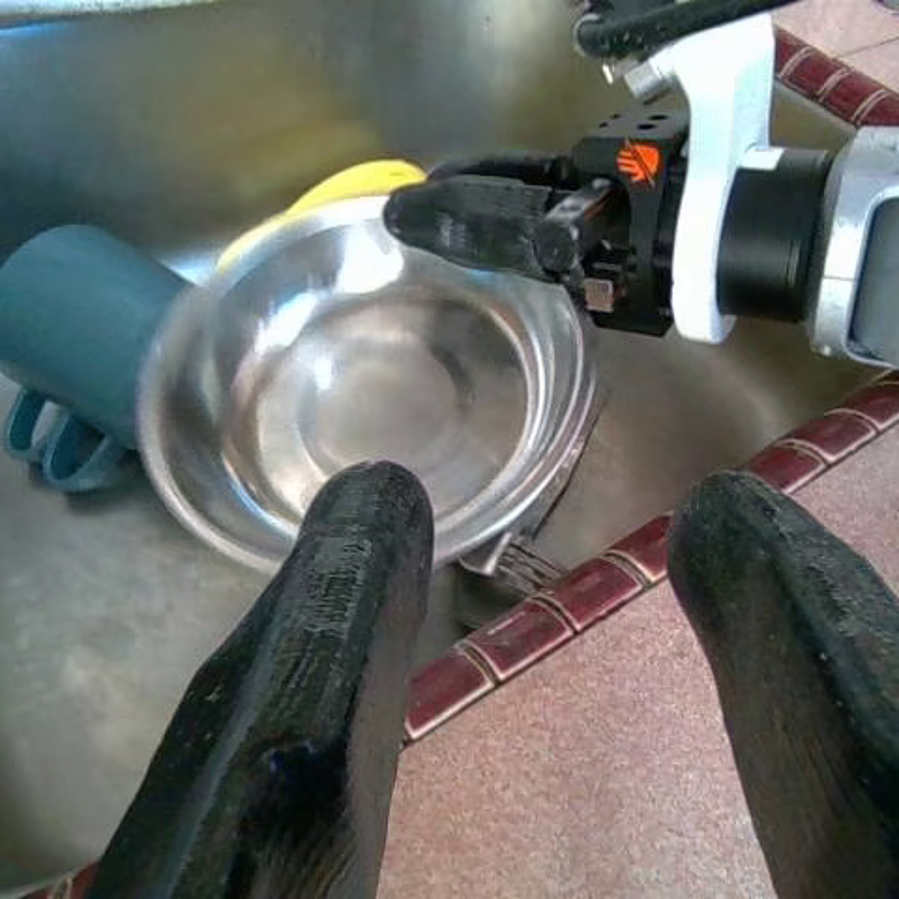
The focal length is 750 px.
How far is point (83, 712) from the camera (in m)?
0.283
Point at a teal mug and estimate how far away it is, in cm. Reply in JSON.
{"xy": [79, 300], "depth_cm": 31.0}
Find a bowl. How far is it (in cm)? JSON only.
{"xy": [338, 347], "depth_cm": 27.5}
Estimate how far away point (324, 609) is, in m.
0.067
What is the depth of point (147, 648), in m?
0.301
